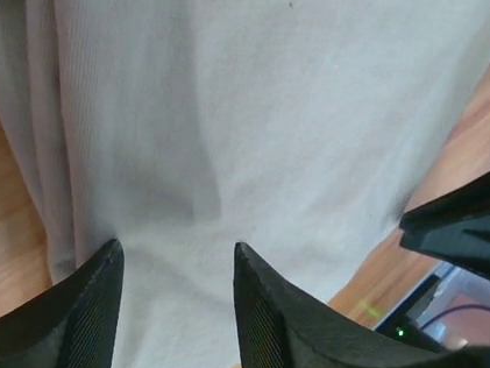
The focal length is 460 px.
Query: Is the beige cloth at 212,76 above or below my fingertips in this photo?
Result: Above
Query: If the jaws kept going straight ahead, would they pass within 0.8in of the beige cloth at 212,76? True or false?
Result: False
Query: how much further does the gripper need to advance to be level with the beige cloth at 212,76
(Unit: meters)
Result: 0.034
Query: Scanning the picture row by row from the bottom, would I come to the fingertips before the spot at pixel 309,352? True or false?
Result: False
